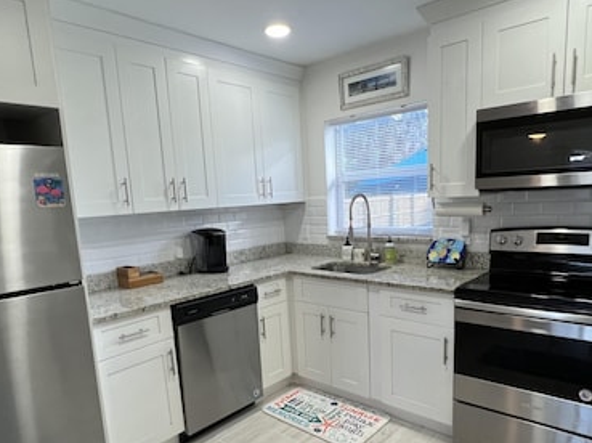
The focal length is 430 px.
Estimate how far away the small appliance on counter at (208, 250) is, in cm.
304.9
